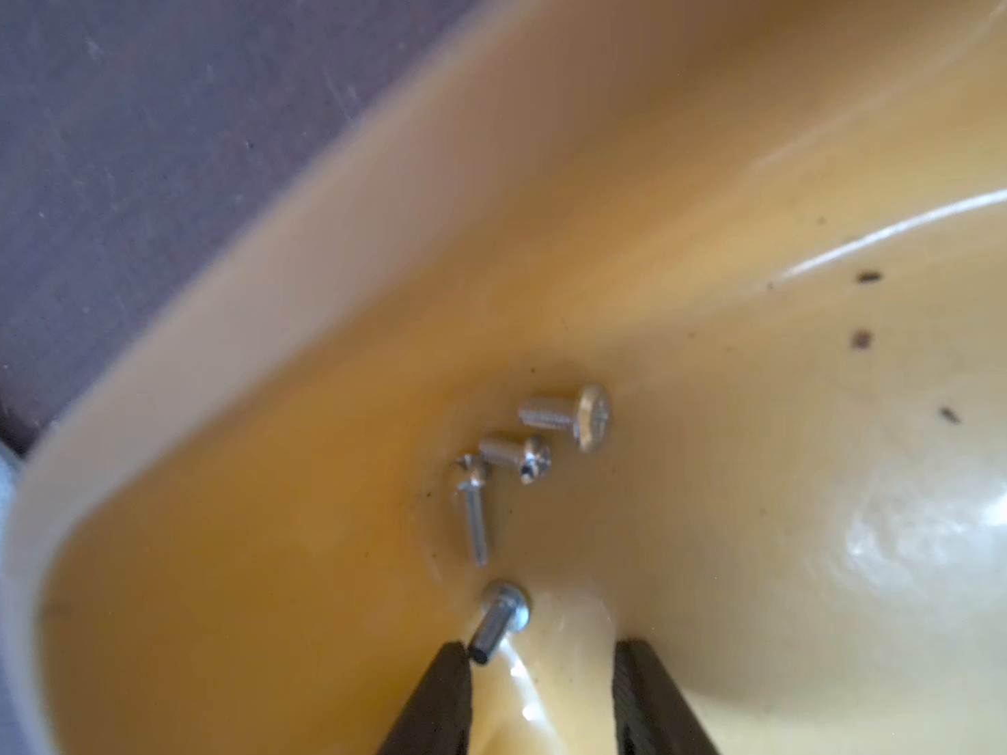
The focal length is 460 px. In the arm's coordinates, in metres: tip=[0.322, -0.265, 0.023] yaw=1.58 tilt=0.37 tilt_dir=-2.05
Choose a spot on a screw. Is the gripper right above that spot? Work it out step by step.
Screw: at (505, 619)
Spot straight below the gripper: (545, 640)
Gap right in the image: about -0.008 m
Gap up in the image: about 0.006 m
Image right, in the arm's axes = (cos(yaw), sin(yaw)) = (cos(1.58), sin(1.58)) = (-0.009, 1.000)
Image up, in the arm's axes = (-sin(yaw), cos(yaw)) = (-1.000, -0.009)
Move = gap right * image right + gap up * image up = -0.008 * (-0.009, 1.000) + 0.006 * (-1.000, -0.009) = (-0.006, -0.008) m
New position = tip + move = (0.322, -0.265) + (-0.006, -0.008) = (0.316, -0.273) m
Distance to move = sqrt((-0.006)^2 + (-0.008)^2) = 0.010 m
Lined up (within 0.02 m)? 0.010 < 0.02, so yes
